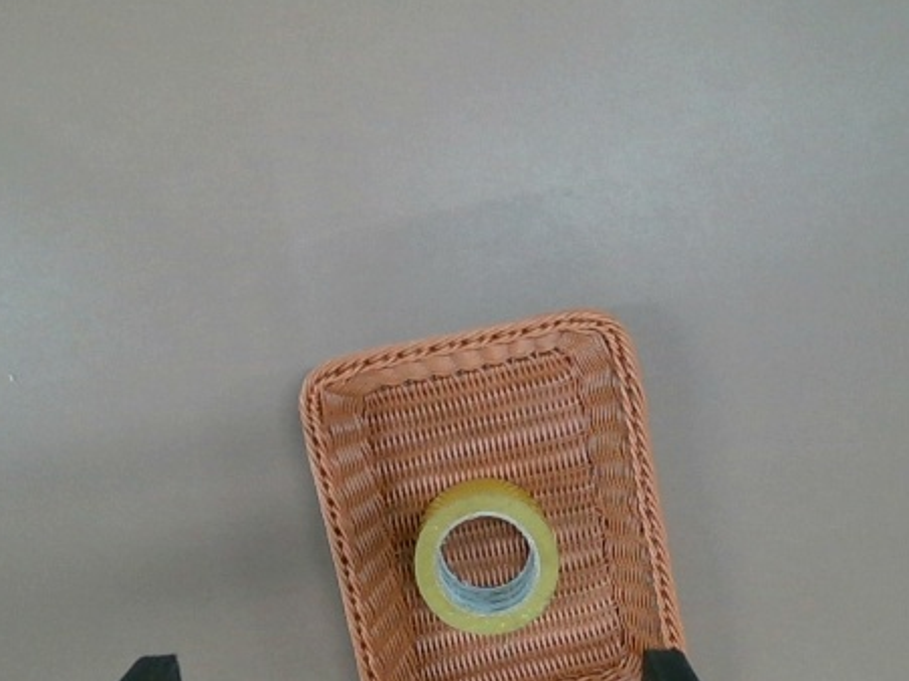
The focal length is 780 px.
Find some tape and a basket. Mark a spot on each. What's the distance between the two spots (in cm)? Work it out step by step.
Tape: at (474, 609), depth ≈ 60.8 cm
Basket: at (529, 403), depth ≈ 62.0 cm
Gap across the image ≈ 16.6 cm
Depth gap = 62.0 - 60.8 = 1.2 cm
Straight-line distance = sqrt(gap across the image^2 + depth gap^2) = sqrt(16.6^2 + 1.2^2) = 16.6 cm
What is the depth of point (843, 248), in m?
0.599
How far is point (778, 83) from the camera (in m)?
0.584
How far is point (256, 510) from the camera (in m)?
0.641
